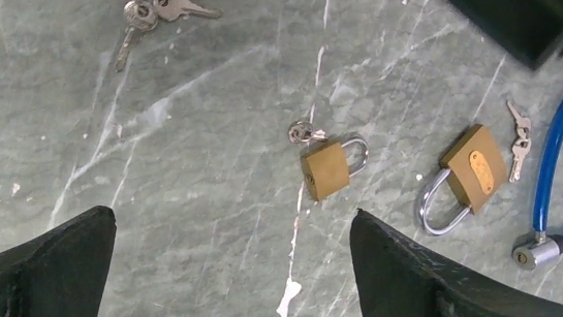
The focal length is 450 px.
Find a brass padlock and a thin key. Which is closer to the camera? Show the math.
Brass padlock: at (471, 161), depth ≈ 38.6 cm
Thin key: at (523, 145), depth ≈ 42.7 cm
Depths: 38.6 < 42.7
Closer: brass padlock
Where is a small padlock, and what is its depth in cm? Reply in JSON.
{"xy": [329, 171], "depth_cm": 32.9}
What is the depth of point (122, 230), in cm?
28.8
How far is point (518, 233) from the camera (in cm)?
46.1
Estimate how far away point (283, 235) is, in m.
0.34
